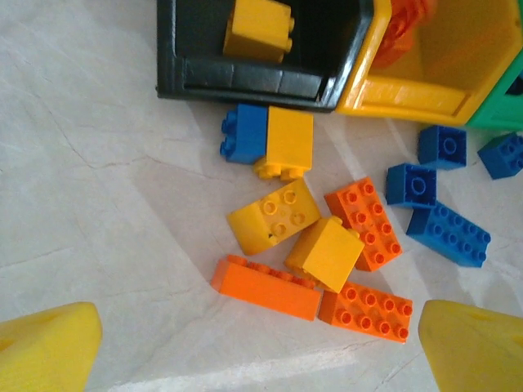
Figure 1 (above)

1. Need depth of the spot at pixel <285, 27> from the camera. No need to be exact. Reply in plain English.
I'd say 22 centimeters.
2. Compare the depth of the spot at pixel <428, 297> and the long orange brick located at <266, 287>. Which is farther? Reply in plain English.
The spot at pixel <428, 297>, by depth.
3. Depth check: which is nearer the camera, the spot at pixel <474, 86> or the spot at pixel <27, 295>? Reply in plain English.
That would be the spot at pixel <27, 295>.
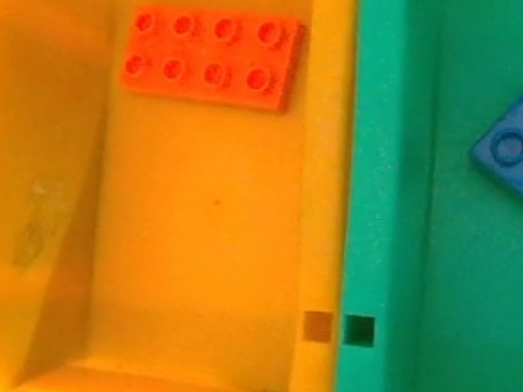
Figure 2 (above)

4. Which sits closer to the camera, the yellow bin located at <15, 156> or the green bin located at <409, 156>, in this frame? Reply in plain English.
The nearer one is the green bin.
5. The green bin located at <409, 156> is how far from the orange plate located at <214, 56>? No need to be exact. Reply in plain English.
About 10 centimeters apart.
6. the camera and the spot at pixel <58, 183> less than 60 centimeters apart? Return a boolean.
true
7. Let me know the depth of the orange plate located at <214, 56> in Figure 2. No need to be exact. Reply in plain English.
25 centimeters or so.
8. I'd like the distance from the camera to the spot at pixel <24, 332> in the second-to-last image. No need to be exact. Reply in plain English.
I'd say 7 centimeters.
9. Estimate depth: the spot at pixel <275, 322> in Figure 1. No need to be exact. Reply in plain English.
Around 22 centimeters.
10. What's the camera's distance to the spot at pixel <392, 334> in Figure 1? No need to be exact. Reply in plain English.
That's 23 centimeters.
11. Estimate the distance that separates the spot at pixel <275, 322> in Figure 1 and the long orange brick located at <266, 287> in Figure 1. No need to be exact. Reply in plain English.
Looks like 5 centimeters.
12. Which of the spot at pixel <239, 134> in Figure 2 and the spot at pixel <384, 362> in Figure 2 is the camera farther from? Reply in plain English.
The spot at pixel <239, 134> in Figure 2 is the more distant one.
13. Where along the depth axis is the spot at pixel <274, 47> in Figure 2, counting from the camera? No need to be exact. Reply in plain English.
Depth: 24 centimeters.
